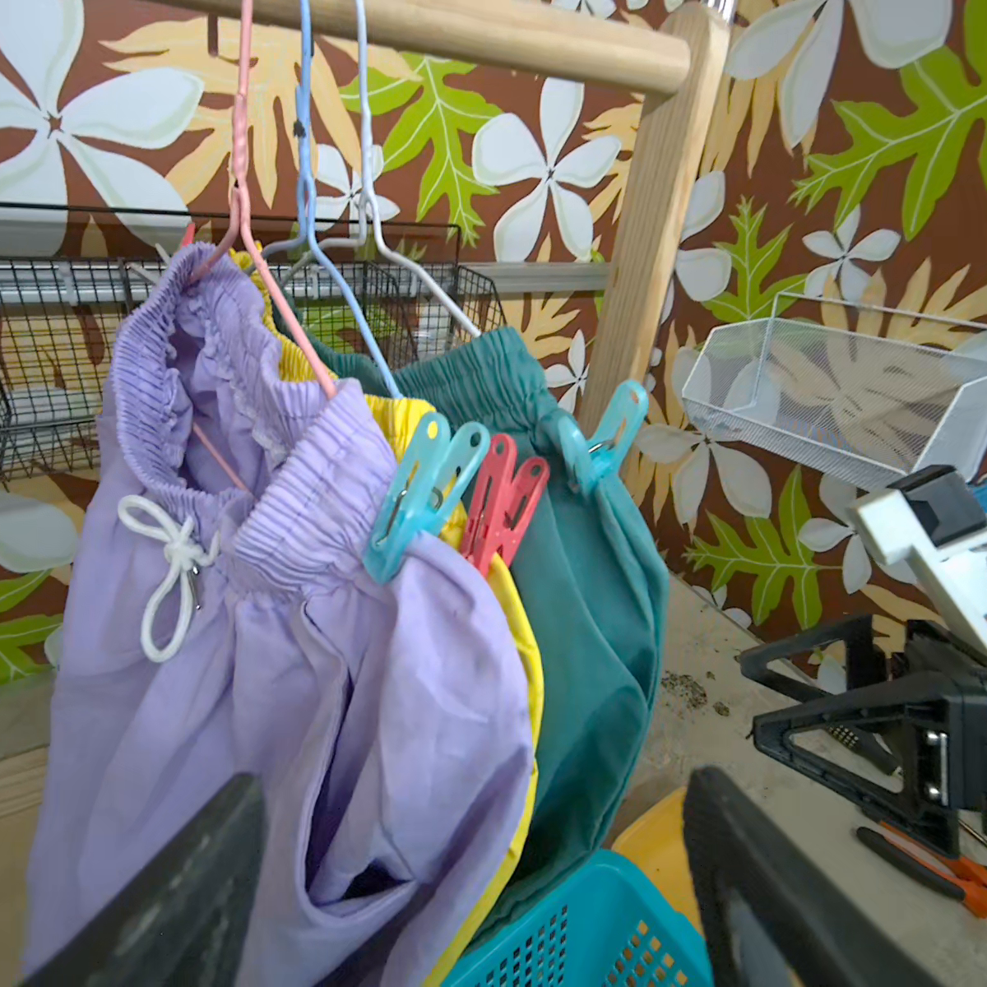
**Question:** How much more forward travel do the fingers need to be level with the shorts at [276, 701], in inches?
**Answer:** Roughly 4.1 in ahead of the tips.

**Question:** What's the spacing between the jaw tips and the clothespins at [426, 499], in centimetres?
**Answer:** Distance is 9.3 cm.

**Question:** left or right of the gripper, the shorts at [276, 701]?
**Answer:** Should be left.

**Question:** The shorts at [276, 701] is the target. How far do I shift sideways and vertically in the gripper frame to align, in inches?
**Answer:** It's 3.3 in to the left and 3.4 in down in the gripper's frame.

